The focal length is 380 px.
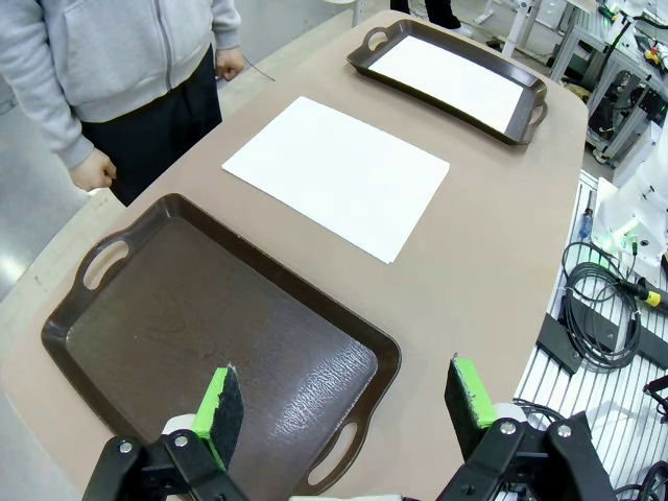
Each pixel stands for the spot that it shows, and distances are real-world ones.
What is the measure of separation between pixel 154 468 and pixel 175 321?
379 mm

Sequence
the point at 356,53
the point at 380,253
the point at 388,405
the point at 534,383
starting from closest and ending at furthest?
the point at 388,405, the point at 380,253, the point at 534,383, the point at 356,53

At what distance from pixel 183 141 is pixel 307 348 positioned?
56.7 centimetres

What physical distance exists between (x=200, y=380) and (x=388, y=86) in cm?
60.8

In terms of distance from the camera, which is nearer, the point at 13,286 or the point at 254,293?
the point at 254,293

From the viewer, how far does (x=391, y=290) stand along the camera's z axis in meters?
0.476

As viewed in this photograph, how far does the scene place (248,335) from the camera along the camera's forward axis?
17.00 inches

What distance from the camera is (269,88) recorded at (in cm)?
65.7

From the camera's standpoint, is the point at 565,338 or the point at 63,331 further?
the point at 565,338

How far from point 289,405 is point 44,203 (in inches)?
75.74

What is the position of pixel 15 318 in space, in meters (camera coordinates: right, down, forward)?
(-1.438, 0.289, 1.266)

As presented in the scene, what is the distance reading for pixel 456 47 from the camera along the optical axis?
29.96 inches

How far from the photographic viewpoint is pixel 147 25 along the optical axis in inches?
19.16

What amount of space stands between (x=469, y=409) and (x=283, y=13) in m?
2.552

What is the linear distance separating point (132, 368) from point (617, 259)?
95.3 centimetres

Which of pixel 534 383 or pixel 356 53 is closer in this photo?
pixel 534 383

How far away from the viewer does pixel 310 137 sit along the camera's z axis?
59.9 cm

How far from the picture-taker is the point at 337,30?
7.638ft

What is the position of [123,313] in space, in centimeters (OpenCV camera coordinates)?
(-26.7, 7.5, 43.2)

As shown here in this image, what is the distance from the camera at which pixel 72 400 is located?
0.376 metres

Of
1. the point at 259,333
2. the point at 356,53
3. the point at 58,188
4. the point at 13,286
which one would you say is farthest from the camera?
the point at 58,188

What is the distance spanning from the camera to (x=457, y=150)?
606 mm

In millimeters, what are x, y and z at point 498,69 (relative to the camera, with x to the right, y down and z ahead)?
(385, -428, 737)
